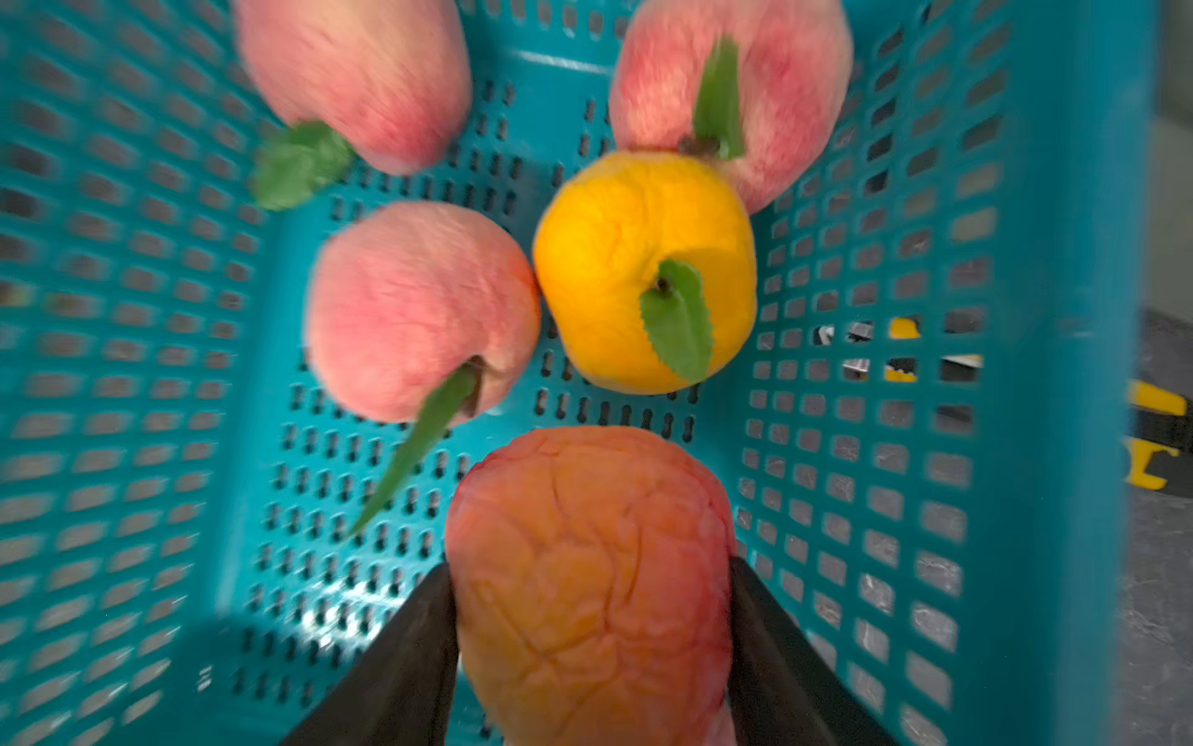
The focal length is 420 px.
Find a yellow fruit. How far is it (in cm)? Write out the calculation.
Location: (646, 271)
Edges: (550, 309), (751, 230)
Size in the image = √((751 − 550)² + (309 − 230)²) = 216 px
Actual size ≈ 6.7 cm
Depth = focal length × actual size / size in the image = 420 × 6.7 / 216 = 13.0 cm
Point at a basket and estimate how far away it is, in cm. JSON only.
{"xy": [1064, 257], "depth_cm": 8.3}
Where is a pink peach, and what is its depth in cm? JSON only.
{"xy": [423, 309], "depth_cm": 11.1}
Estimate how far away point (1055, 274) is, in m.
0.08
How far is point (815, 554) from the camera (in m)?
0.12
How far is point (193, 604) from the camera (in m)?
0.16
